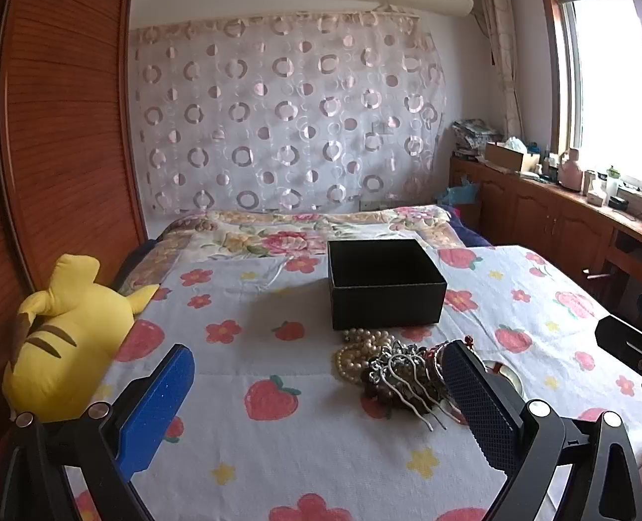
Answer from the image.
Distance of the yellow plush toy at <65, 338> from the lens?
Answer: In camera coordinates, the yellow plush toy at <65, 338> has a depth of 16.9 inches.
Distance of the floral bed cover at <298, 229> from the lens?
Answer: In camera coordinates, the floral bed cover at <298, 229> has a depth of 54.6 inches.
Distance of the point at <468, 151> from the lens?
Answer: In camera coordinates, the point at <468, 151> has a depth of 80.1 inches.
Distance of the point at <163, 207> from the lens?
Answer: In camera coordinates, the point at <163, 207> has a depth of 82.3 inches.
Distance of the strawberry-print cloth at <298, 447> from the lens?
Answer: In camera coordinates, the strawberry-print cloth at <298, 447> has a depth of 8.2 inches.
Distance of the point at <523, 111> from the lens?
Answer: In camera coordinates, the point at <523, 111> has a depth of 67.2 inches.
